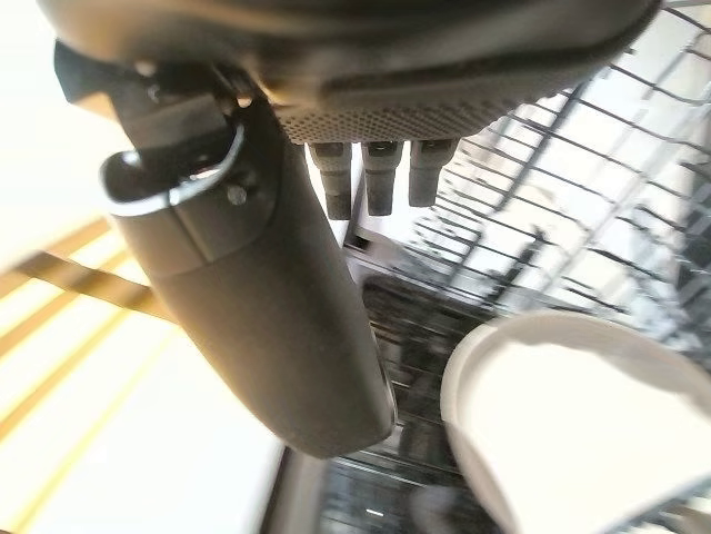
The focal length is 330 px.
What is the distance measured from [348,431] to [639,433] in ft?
0.941

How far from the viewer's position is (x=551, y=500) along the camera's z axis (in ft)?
0.770

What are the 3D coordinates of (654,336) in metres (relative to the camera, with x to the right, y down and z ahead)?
(0.296, 0.057, 0.334)

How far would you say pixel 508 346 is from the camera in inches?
11.69

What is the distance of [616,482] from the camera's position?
0.781 feet

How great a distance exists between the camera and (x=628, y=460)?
0.246 m

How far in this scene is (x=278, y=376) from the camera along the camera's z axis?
0.069 metres

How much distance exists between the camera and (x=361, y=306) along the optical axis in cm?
8.1

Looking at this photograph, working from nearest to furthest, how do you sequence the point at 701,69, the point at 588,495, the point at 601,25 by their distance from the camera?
the point at 601,25, the point at 588,495, the point at 701,69

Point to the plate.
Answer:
(578, 413)

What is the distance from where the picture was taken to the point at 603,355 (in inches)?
11.70

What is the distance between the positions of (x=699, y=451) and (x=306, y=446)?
312mm

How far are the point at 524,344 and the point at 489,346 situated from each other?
0.036m

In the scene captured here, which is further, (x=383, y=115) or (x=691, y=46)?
(x=691, y=46)

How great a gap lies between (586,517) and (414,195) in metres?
0.249

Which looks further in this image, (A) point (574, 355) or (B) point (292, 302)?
(A) point (574, 355)

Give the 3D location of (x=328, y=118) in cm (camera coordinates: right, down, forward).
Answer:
(-0.5, -3.0, 6.3)

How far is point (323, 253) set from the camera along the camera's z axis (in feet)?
0.209
